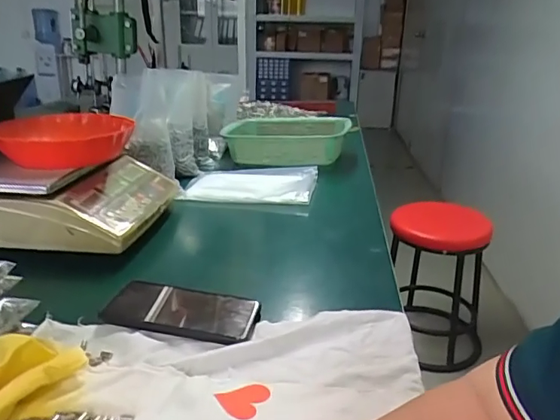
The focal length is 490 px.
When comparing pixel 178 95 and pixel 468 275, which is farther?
pixel 468 275

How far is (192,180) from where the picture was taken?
3.308ft

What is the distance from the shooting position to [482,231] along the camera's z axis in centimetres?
148.4

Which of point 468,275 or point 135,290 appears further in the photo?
point 468,275

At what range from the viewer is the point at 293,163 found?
1.085 meters

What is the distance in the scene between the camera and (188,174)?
3.409 feet

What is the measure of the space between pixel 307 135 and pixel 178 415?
30.96 inches

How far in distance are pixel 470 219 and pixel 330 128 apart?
634 millimetres

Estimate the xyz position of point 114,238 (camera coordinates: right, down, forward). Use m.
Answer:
(-0.221, 0.039, 0.648)

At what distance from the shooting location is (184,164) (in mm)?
1031

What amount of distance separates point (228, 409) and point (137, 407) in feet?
0.249

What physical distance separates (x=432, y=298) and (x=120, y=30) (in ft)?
4.647

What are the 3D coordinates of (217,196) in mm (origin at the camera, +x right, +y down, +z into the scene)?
(-117, -25, 919)

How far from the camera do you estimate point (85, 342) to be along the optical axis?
1.656 feet

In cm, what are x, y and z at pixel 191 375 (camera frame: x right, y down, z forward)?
(-8.1, 15.1, 44.4)

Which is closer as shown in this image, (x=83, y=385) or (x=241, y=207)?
(x=83, y=385)

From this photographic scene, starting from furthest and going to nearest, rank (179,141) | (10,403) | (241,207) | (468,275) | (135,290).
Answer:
(468,275), (179,141), (241,207), (135,290), (10,403)

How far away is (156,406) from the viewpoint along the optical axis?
0.409 m

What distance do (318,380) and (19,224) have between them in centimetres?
45.3

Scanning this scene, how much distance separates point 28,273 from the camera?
0.676 metres

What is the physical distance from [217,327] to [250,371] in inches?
2.63

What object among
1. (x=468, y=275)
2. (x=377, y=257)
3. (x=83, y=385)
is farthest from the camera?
(x=468, y=275)

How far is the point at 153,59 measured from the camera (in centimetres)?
191.4
